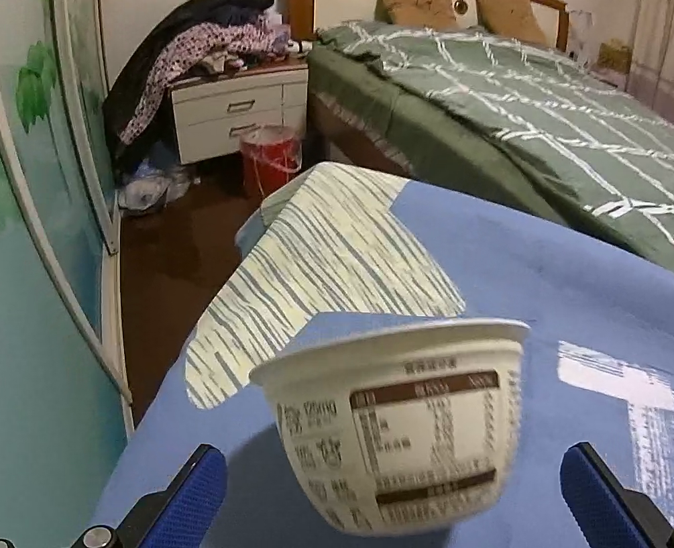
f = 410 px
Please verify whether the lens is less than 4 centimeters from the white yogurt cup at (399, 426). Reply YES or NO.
NO
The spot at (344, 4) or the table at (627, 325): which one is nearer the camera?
the table at (627, 325)
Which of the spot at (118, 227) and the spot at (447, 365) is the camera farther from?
the spot at (118, 227)
